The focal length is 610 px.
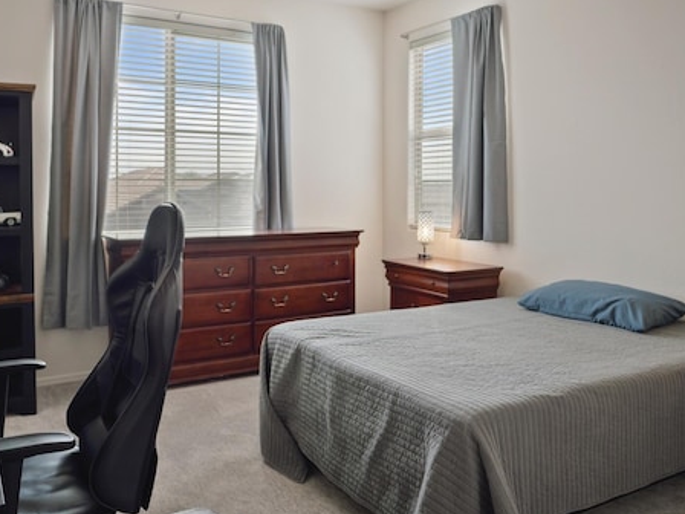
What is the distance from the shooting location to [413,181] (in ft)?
16.6

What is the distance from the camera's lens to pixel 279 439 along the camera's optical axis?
2754mm

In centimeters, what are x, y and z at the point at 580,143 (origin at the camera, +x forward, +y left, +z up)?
(378, -143, 69)

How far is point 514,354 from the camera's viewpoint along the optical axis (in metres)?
2.61

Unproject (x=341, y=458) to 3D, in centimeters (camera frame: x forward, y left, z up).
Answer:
(240, 1, -79)

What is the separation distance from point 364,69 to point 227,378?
284 cm

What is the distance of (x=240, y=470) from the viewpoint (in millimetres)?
2766

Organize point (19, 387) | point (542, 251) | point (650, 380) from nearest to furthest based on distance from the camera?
point (650, 380), point (19, 387), point (542, 251)

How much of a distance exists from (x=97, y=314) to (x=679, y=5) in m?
3.82

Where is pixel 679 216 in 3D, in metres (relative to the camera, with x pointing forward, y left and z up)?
(3.32, -1.76, 0.22)

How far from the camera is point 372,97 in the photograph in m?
5.24

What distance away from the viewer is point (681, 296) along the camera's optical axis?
332 centimetres

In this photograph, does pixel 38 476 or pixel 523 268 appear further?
pixel 523 268

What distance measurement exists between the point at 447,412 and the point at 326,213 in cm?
326

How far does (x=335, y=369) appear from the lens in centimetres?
247

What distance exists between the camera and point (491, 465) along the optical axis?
1.87 m

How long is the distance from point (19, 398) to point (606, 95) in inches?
150

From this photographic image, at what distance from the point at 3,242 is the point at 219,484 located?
217cm

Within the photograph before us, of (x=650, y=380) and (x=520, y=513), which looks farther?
(x=650, y=380)

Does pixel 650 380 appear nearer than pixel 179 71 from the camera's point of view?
Yes

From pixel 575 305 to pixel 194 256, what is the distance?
88.7 inches

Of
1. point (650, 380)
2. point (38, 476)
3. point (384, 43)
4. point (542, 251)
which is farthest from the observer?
point (384, 43)

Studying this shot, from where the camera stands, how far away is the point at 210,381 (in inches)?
156
